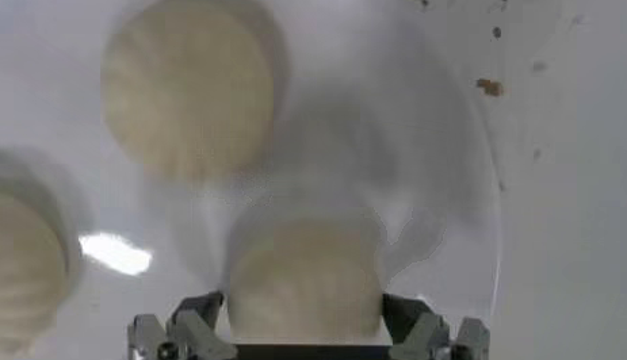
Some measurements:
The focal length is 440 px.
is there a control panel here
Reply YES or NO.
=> NO.
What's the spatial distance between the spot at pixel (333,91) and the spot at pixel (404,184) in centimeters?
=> 6 cm.
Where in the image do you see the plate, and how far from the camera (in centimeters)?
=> (436,190), 24 cm
